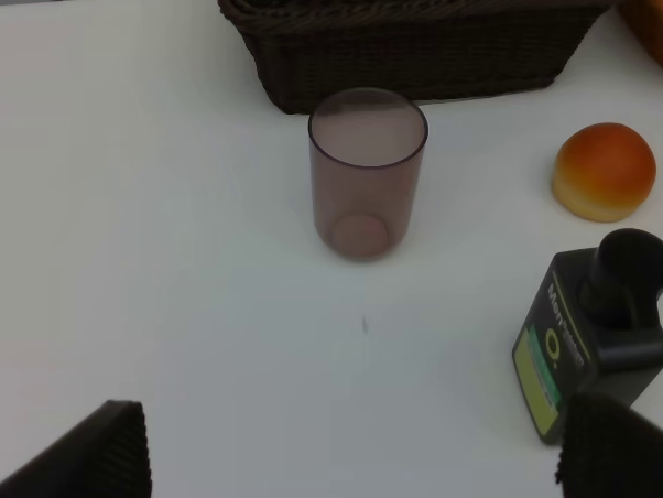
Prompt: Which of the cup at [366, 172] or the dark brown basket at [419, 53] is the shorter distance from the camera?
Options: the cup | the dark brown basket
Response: the cup

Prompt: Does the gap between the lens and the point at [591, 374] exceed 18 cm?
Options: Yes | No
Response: Yes

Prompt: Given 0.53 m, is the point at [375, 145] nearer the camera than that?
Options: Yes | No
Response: Yes

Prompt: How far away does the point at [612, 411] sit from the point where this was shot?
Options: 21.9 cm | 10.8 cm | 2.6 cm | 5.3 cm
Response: 10.8 cm

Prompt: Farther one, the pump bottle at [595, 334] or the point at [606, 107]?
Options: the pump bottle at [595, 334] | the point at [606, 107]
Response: the point at [606, 107]

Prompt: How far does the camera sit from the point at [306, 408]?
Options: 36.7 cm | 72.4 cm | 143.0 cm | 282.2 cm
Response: 36.7 cm

